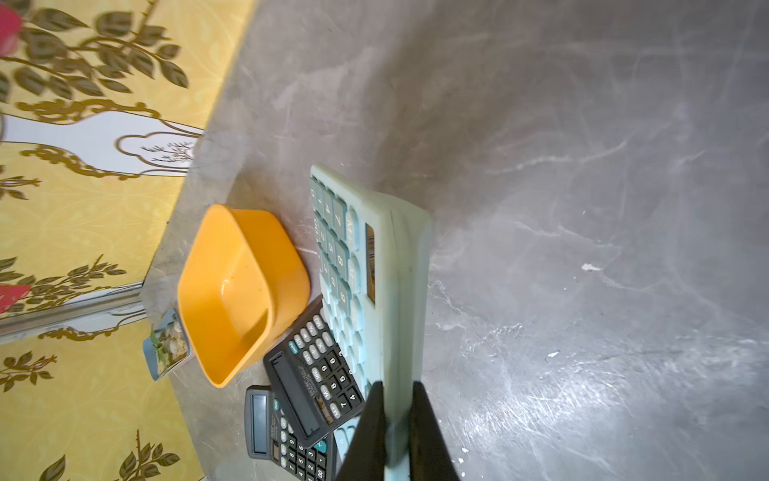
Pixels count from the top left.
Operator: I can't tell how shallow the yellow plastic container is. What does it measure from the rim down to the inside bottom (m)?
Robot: roughly 0.066 meters
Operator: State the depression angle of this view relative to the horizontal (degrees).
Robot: roughly 55°
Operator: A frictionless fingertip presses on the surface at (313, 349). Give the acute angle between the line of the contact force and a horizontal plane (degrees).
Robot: roughly 86°
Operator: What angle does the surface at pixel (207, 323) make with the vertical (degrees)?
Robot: roughly 18°
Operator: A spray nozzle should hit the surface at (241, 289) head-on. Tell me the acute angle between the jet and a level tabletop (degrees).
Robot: roughly 85°
